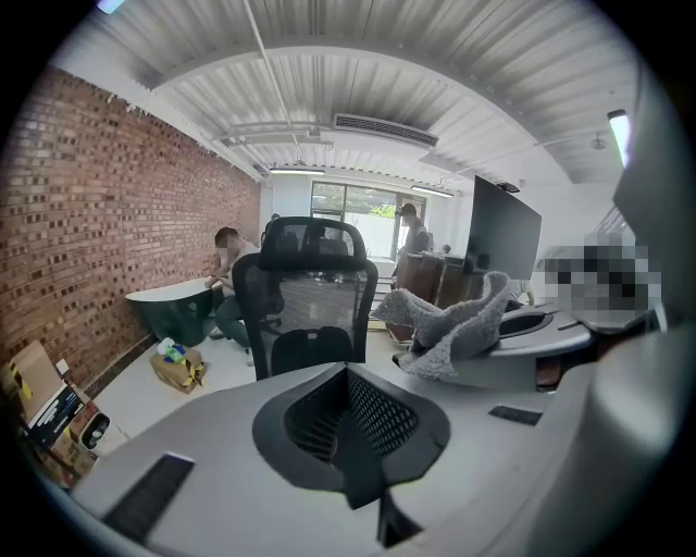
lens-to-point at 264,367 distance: 1.5 ft.
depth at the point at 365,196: 12.6 ft.
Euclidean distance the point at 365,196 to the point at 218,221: 10.6 ft.
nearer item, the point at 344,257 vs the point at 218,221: The point at 344,257.
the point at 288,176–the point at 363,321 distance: 13.1 ft.
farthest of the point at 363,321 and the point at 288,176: The point at 288,176.
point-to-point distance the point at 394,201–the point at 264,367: 14.3 ft.
